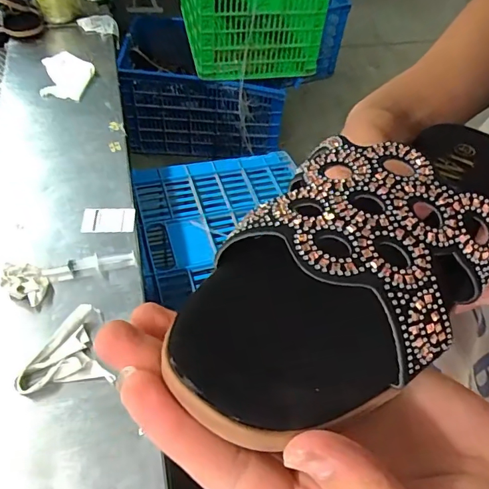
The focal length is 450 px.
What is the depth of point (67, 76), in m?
0.978
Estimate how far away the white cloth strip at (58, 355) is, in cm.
57.7
